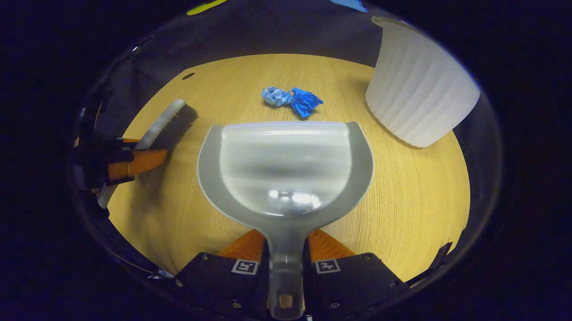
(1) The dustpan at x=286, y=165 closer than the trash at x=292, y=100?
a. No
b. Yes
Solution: b.
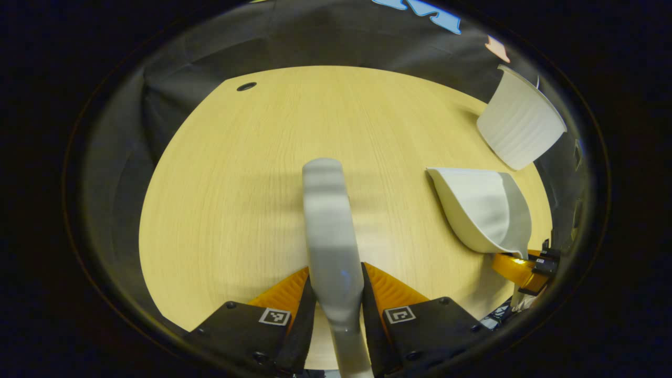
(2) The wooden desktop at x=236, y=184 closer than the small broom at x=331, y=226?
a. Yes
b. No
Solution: b.
